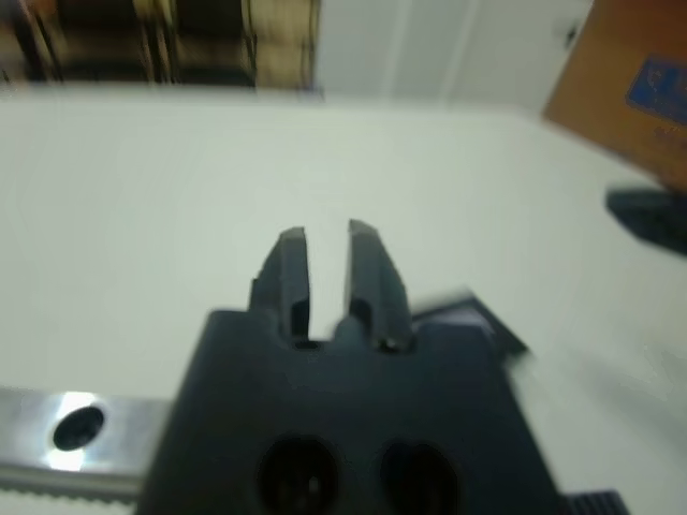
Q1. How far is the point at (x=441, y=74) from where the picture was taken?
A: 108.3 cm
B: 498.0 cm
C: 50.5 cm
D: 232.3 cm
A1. D

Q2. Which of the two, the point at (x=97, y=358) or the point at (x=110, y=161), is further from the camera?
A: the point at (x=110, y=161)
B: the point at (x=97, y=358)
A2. A

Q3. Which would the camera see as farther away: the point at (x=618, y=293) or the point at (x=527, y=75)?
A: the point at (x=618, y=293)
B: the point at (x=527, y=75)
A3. B

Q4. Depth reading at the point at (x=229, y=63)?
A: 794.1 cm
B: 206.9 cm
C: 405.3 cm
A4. B

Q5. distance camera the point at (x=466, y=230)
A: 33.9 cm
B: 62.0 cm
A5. A

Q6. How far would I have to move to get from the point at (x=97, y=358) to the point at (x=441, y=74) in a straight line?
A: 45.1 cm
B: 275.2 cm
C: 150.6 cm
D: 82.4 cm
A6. B

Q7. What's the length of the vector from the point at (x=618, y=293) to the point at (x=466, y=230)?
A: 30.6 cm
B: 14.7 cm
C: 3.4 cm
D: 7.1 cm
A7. B

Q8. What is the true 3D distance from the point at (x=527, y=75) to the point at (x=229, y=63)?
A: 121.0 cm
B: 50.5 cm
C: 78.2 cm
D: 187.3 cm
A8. D

